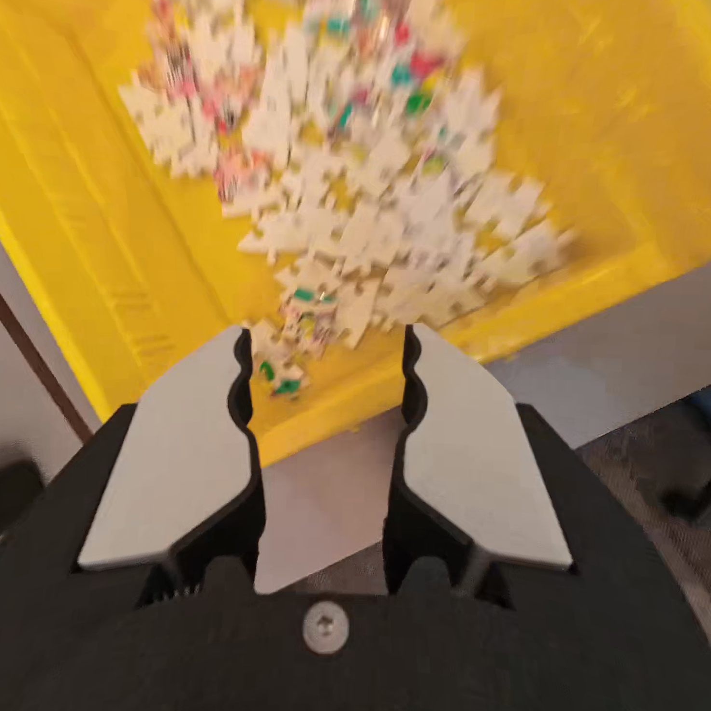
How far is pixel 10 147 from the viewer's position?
0.157m

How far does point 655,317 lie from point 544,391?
0.059 meters

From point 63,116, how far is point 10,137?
43 mm

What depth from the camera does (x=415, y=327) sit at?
12.1 cm

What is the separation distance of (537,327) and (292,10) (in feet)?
0.668

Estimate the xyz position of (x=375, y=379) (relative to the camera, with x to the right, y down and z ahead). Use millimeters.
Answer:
(8, 11, 174)

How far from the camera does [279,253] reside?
0.221 metres

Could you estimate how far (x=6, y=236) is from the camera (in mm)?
140

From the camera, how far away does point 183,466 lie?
0.073m

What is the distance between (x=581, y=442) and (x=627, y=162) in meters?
0.134

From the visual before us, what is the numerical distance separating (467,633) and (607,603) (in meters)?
0.023

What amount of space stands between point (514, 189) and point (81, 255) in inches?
7.98

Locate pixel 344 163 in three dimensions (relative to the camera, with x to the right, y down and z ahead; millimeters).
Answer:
(-7, -100, 203)

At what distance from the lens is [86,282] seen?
158mm

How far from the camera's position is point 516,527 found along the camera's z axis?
6.6cm

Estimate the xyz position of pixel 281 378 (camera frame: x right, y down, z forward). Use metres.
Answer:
(-0.045, 0.014, 0.228)

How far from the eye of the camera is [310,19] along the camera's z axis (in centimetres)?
19.8

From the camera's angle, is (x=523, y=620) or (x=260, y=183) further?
(x=260, y=183)

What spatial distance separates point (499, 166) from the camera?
195 mm
